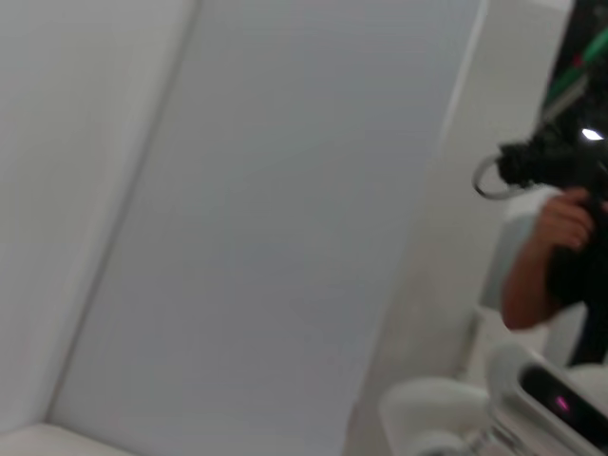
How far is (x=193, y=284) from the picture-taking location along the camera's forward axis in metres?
0.76

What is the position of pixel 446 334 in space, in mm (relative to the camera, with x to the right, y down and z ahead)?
(451, 318, 1769)

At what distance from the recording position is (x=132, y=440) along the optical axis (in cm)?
74.6

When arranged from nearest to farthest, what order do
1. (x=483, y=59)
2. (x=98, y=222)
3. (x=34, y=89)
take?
(x=34, y=89)
(x=98, y=222)
(x=483, y=59)

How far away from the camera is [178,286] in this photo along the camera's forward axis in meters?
0.76

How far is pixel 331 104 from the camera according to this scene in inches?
30.65

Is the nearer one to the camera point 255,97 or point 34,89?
point 34,89

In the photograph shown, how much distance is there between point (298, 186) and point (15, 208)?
345 millimetres

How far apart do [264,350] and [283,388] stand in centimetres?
5.3

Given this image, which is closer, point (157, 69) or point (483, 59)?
point (157, 69)

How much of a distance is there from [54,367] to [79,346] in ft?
0.13

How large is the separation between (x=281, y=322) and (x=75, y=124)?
343 millimetres

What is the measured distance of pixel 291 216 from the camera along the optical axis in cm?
76.5

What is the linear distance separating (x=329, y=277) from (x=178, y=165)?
25.3cm

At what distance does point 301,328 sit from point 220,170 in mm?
236

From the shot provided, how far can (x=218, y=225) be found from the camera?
770 millimetres

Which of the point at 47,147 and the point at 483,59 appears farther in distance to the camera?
the point at 483,59

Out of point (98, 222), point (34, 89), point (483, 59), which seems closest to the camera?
point (34, 89)

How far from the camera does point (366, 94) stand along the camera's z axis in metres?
0.78

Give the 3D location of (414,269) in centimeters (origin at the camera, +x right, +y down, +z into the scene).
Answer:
(36.5, 12.1, 180.9)

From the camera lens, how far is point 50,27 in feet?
1.72

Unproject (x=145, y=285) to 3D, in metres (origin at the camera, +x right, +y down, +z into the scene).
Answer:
(-0.200, 0.073, 0.767)

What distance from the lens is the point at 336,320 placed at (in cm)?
74.7
